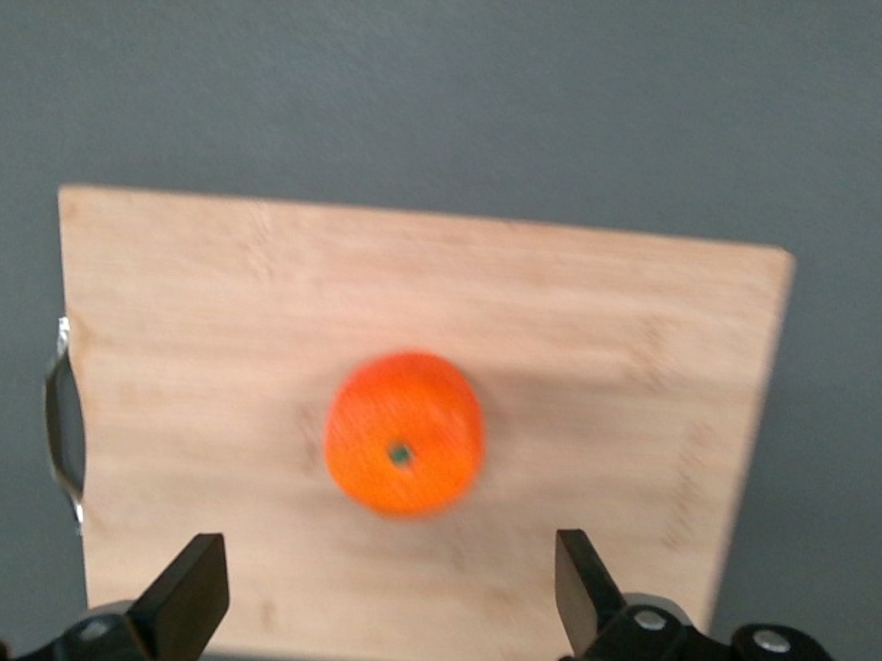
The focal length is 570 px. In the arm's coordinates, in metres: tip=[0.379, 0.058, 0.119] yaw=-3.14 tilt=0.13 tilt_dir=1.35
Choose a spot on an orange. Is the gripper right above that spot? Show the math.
Orange: at (403, 439)
Spot straight below the gripper: (405, 484)
Error right in the image ≈ 0.000 m
Error up in the image ≈ 0.019 m
Image right, in the arm's axes = (cos(yaw), sin(yaw)) = (cos(-3.14), sin(-3.14)) = (-1.000, -0.002)
Image up, in the arm's axes = (-sin(yaw), cos(yaw)) = (0.002, -1.000)
Move = error right * image right + error up * image up = 0.000 * (-1.000, -0.002) + 0.019 * (0.002, -1.000) = (0.000, -0.019) m
Goal = tip + move = (0.379, 0.058) + (0.000, -0.019) = (0.379, 0.039) m
Distance to move = sqrt(0.000^2 + (-0.019)^2) = 0.019 m
Lined up (within 0.02 m)? 0.019 < 0.02, so yes
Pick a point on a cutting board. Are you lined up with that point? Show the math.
Cutting board: at (613, 352)
Spot straight below the gripper: (405, 484)
Error right in the image ≈ 0.094 m
Error up in the image ≈ 0.040 m
Image right, in the arm's axes = (cos(yaw), sin(yaw)) = (cos(-3.14), sin(-3.14)) = (-1.000, -0.002)
Image up, in the arm's axes = (-sin(yaw), cos(yaw)) = (0.002, -1.000)
Move = error right * image right + error up * image up = 0.094 * (-1.000, -0.002) + 0.040 * (0.002, -1.000) = (-0.094, -0.040) m
Goal = tip + move = (0.379, 0.058) + (-0.094, -0.040) = (0.285, 0.018) m
Distance to move = sqrt((-0.094)^2 + (-0.040)^2) = 0.102 m
Lined up (within 0.02 m)? 0.102 >= 0.02, so no
